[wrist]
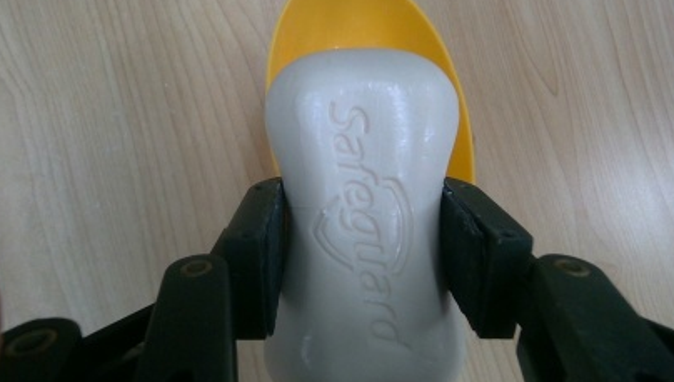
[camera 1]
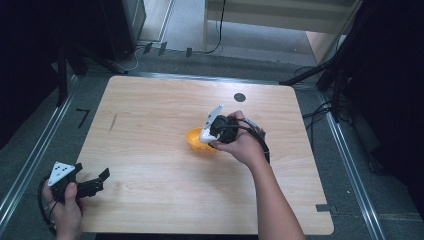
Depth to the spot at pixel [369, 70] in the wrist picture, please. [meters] Approximately 0.083 metres.
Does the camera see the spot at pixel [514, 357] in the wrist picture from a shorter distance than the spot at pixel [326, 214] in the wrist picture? No
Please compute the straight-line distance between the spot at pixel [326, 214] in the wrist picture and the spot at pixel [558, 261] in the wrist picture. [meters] Close to 0.048 metres.
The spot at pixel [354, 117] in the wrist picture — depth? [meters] Depth: 0.082 metres.
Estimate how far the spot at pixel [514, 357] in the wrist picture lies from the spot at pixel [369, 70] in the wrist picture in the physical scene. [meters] That's roughly 0.180 metres.
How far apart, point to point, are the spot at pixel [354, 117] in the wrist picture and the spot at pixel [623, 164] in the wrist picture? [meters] Just about 0.209 metres.
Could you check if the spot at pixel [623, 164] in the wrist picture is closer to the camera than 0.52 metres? Yes
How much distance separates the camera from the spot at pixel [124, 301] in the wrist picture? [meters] 0.161 metres or so.
